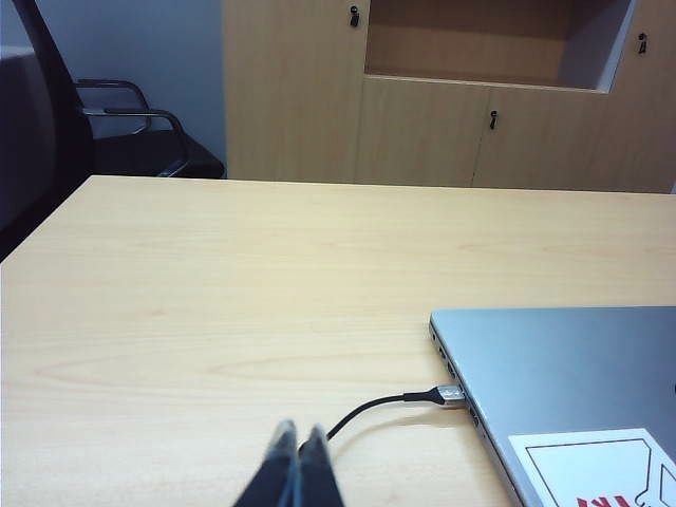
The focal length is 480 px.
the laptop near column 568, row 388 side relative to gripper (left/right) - Right
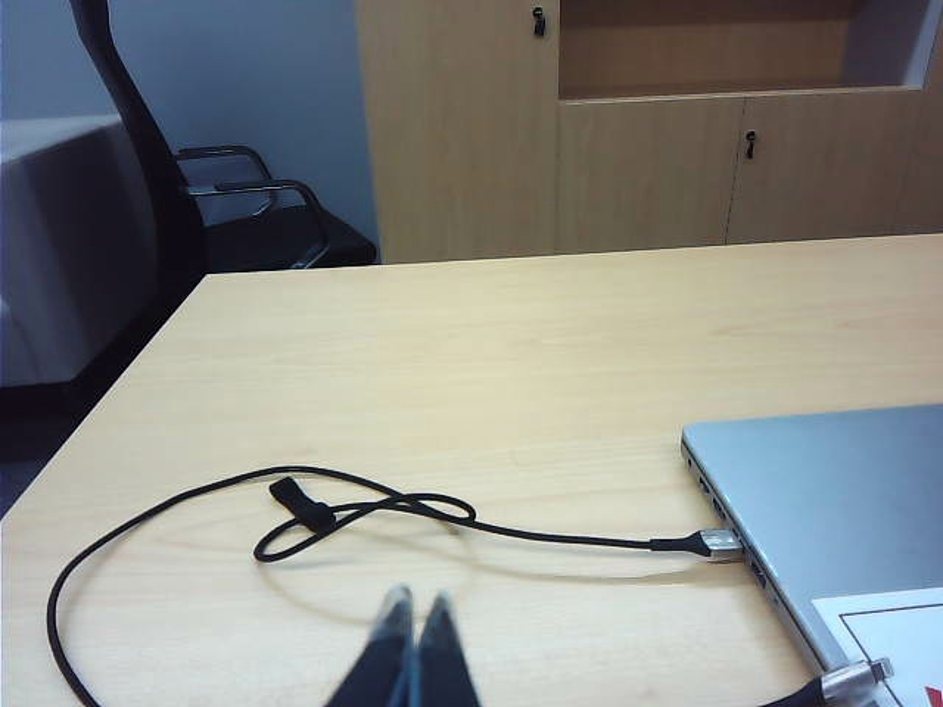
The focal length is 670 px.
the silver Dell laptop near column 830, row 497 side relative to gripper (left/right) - Right
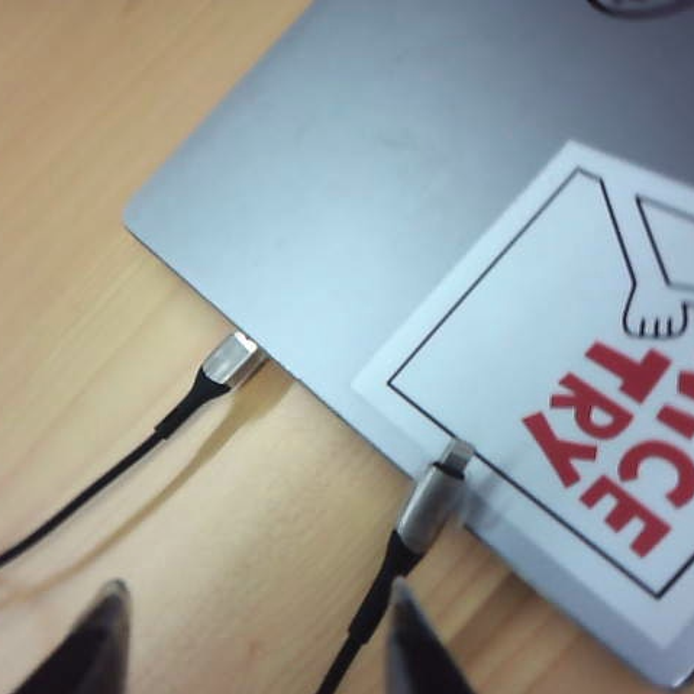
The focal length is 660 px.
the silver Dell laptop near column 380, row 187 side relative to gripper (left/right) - Right
